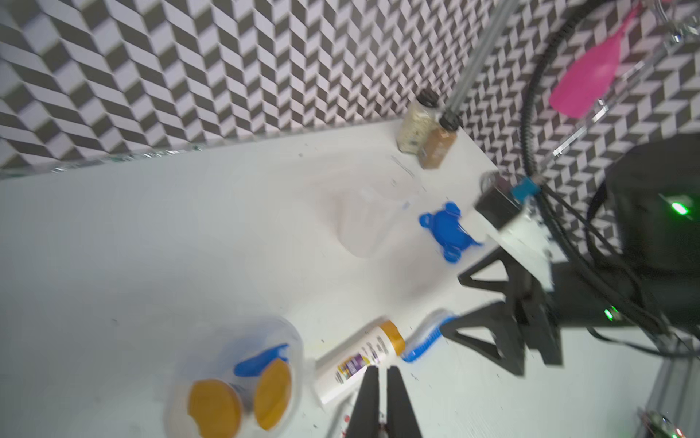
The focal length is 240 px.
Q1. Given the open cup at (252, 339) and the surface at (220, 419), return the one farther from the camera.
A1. open cup at (252, 339)

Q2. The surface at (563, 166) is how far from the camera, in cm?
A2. 58.6

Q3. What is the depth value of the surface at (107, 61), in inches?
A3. 11.5

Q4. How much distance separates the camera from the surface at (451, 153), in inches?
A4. 24.0

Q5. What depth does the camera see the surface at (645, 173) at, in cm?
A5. 14.8

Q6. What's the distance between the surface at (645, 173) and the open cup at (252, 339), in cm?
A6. 36.8

